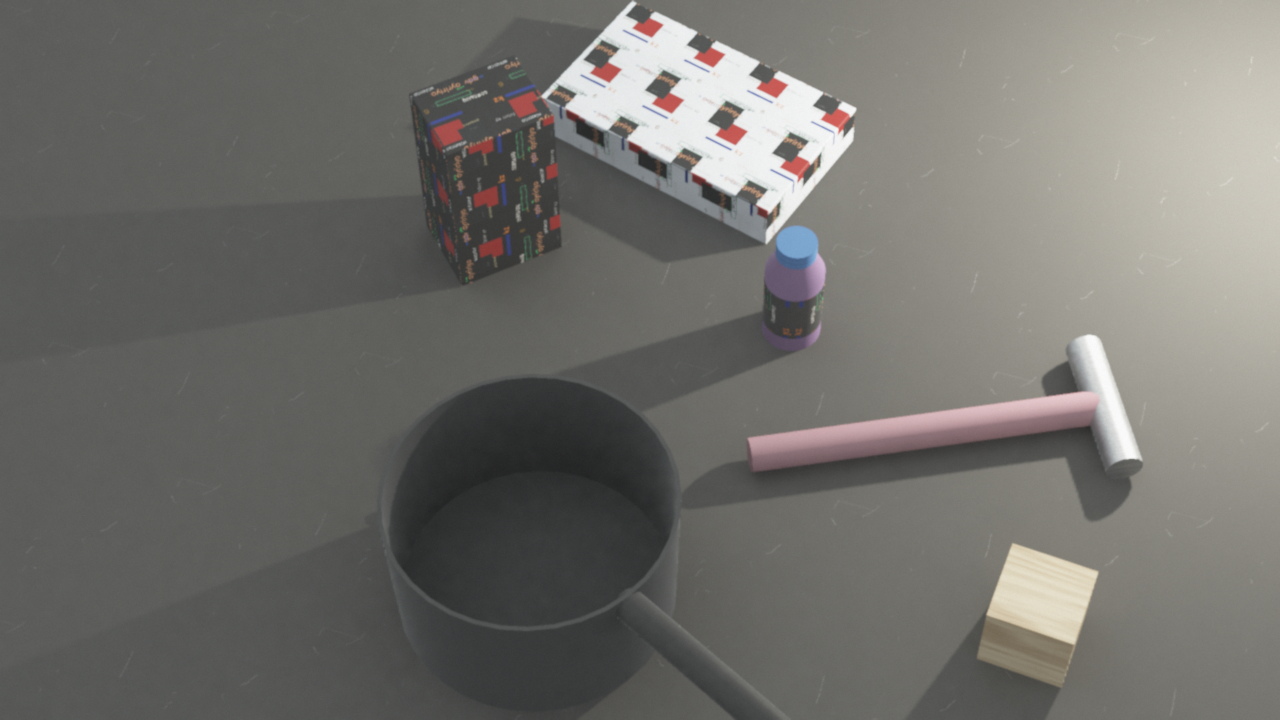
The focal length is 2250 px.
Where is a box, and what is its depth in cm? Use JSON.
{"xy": [487, 169], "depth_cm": 163.8}
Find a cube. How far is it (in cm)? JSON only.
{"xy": [1036, 615], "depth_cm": 148.4}
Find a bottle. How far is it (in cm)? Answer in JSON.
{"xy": [793, 290], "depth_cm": 163.1}
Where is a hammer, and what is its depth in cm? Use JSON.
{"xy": [975, 424], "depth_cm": 161.9}
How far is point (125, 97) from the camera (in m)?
1.849
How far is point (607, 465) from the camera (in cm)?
159.3
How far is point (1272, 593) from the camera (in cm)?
156.1
